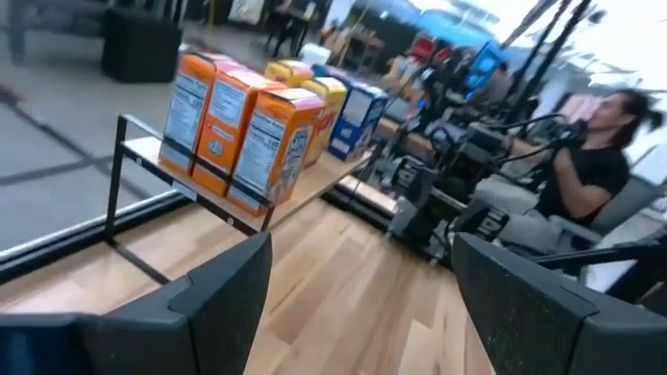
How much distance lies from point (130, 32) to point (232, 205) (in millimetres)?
3326

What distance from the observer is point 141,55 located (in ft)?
10.068

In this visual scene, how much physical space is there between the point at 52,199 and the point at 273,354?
5.773 feet

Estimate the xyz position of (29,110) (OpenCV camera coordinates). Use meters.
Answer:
(-1.955, -0.511, 2.134)

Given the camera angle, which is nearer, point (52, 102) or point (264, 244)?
point (264, 244)

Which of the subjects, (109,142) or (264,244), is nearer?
(264,244)

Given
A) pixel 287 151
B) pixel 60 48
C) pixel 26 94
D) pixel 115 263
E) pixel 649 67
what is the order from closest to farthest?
pixel 287 151 → pixel 115 263 → pixel 26 94 → pixel 649 67 → pixel 60 48

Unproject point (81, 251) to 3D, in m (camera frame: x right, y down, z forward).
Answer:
(-0.311, 0.074, 0.410)

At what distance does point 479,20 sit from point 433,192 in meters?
2.934

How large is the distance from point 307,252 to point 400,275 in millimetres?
183

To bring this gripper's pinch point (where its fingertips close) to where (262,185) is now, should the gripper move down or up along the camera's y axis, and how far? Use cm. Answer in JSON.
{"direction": "up", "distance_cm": 2.4}

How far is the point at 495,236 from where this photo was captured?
1.700 ft

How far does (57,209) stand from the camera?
5.104ft

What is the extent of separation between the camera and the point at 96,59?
3.311 m

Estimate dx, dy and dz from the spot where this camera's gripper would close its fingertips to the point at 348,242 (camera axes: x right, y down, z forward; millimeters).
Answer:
(15, 81, 549)

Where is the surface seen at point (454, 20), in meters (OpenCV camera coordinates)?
(1.042, -1.493, 2.932)

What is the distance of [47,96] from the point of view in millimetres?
2365

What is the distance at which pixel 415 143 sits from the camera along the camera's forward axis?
1729mm

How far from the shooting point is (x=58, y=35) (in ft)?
9.967

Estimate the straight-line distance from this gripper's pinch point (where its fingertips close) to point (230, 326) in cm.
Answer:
4.9

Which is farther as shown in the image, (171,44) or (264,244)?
(171,44)

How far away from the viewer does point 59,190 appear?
1.662 m

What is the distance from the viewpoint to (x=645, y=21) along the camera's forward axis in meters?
2.540

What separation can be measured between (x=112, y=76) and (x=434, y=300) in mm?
3549

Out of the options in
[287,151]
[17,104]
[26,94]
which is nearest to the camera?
[287,151]

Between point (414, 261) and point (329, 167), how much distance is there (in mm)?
288

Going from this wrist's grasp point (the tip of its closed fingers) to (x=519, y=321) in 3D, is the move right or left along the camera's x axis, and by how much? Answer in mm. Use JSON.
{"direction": "right", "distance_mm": 30}
